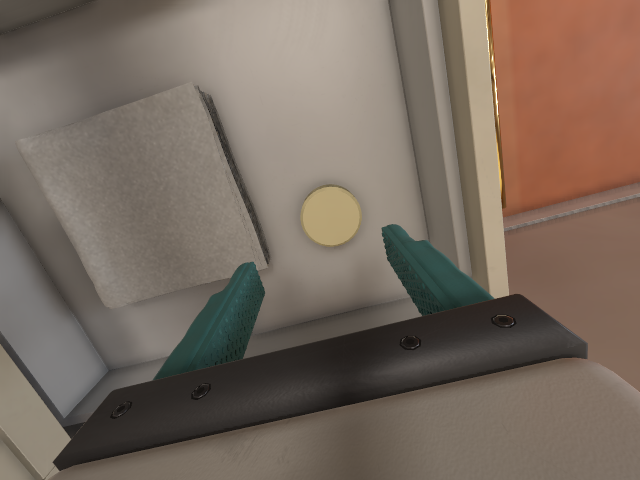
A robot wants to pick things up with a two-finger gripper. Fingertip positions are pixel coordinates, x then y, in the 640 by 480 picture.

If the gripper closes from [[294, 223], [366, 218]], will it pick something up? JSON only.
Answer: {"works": true}

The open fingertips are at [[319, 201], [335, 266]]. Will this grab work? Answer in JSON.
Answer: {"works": false, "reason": "finger_hits_object"}

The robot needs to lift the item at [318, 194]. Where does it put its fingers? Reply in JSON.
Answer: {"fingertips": [[293, 220], [367, 206]]}

